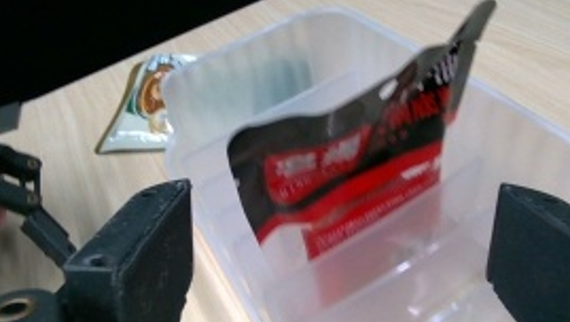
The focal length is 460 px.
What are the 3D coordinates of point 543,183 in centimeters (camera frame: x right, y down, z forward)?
(11.7, 1.0, 20.5)

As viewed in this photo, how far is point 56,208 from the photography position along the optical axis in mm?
348

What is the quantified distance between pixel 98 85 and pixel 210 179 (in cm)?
25.2

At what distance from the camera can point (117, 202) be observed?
13.41 inches

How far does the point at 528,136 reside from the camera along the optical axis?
20.3 cm

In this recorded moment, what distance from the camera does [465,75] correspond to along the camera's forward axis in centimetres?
19.0

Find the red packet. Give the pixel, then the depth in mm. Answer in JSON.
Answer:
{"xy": [346, 170], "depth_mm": 183}

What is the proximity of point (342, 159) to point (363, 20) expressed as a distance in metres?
0.133

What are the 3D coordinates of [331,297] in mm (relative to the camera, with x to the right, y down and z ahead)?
(23, 66, 220)

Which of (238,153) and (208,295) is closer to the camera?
(238,153)

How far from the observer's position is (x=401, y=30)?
1.444ft

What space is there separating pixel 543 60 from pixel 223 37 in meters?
0.304

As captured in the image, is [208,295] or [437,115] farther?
[208,295]

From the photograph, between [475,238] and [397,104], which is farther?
[475,238]

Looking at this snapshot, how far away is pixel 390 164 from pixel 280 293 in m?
0.072

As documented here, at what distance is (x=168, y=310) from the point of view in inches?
3.27

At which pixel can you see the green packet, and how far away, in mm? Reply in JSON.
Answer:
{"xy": [145, 102], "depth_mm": 398}

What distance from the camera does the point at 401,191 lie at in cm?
20.6

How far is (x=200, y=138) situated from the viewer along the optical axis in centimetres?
30.2
